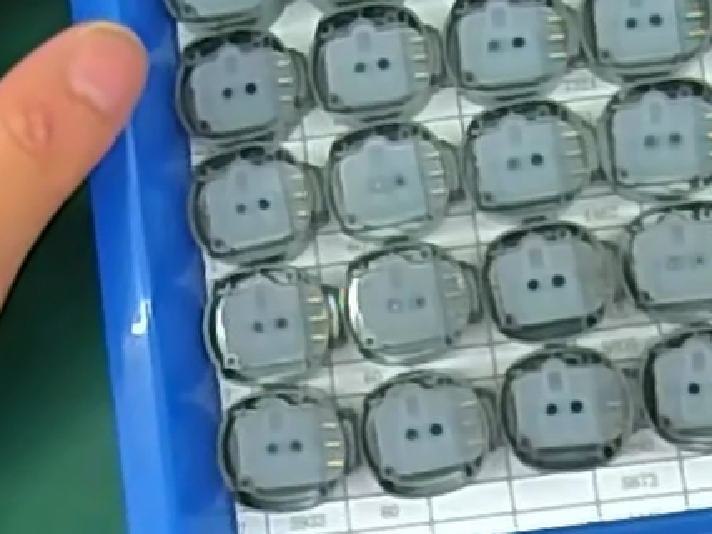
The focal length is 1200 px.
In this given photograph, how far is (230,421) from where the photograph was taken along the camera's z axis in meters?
0.256

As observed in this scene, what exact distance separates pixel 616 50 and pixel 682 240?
4.3 cm

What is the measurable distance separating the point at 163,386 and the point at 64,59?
72 millimetres

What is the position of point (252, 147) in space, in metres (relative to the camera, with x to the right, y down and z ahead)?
(-0.022, -0.026, 0.259)

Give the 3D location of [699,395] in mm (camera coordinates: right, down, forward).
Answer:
(70, 26, 246)

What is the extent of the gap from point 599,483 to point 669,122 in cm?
7.7

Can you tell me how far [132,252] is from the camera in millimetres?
247

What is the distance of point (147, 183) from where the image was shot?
25.2 centimetres

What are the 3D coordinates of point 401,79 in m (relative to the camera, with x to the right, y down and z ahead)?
(0.010, -0.041, 0.258)

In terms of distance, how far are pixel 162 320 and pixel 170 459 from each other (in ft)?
0.093

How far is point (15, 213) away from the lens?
0.687 ft

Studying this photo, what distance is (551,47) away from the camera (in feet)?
0.826

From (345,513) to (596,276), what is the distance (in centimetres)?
7.3

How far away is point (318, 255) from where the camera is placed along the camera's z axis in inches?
10.38

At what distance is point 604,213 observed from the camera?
0.840 feet

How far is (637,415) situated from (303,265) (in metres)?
0.077

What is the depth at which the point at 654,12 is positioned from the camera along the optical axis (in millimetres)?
251

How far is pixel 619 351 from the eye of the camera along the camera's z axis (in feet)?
0.834
